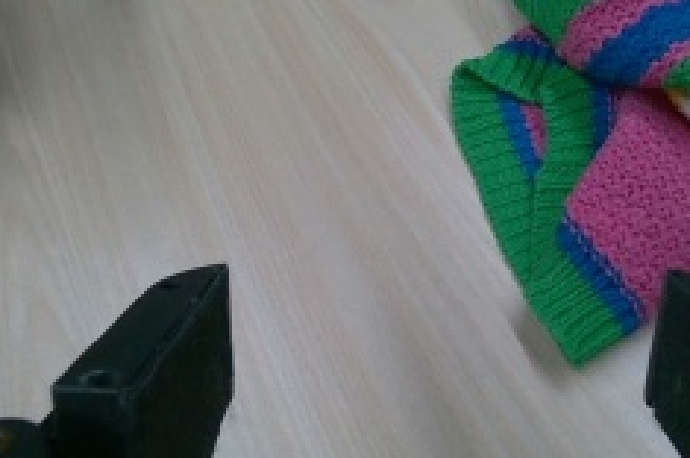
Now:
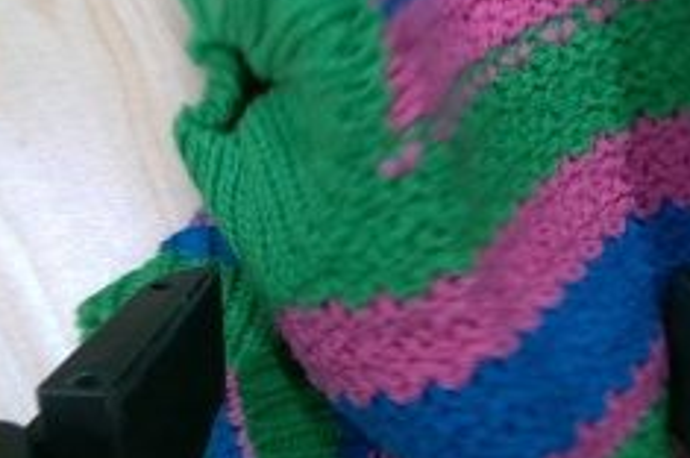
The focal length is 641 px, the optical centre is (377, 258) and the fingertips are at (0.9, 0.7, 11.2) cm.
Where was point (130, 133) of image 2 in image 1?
[468, 17]
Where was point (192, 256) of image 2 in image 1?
[510, 51]
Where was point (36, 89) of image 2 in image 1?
out of view
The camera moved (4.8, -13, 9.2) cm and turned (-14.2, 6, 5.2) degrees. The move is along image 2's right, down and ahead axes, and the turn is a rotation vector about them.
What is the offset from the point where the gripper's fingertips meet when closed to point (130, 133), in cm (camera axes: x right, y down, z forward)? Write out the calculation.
Match in image 1: (468, 17)
Lens distortion: small
Corrected for the turn = (468, 17) rotated by (14.2, -6, -5.2) degrees = (375, -190)
Parallax in y = -190 - 133 = -323 px
Pixels from centre = -190 - 258 = -448 px
Depth = (focal length * move down - pixels from centre * move ahead) / parallax = (641 * (-13) - (-448) * 9.2) / (-323) = (-8333 - (-4121.6)) / (-323) = -4211.4 / (-323) = 13.0 cm
Right of the camera = (x - centre x) * depth / focal length = (130 - 377) * 13.0 / 641 = -5.0 cm
Down from the camera = (y - centre y) * depth / focal length = (133 - 258) * 13.0 / 641 = -2.5 cm
From the fingertips = (right, down, depth) - fingertips = (-5.0, -2.5, 13.0) - (0.9, 0.7, 11.2) = (-5.9, -3.2, 1.8) cm
Would the fingertips close on that exact spot? no
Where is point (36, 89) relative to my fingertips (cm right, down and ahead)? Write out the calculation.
Match in image 1: out of view, so can't triangulate
Depth ~ 13.1 cm
Right of the camera = (x - centre x) * depth / focal length = (36 - 377) * 13.1 / 641 = -7.0 cm
Down from the camera = (y - centre y) * depth / focal length = (89 - 258) * 13.1 / 641 = -3.5 cm
From the fingertips = (right, down, depth) - fingertips = (-7.0, -3.5, 13.1) - (0.9, 0.7, 11.2) = (-7.9, -4.2, 1.9) cm
Would the fingertips close on that exact spot? no
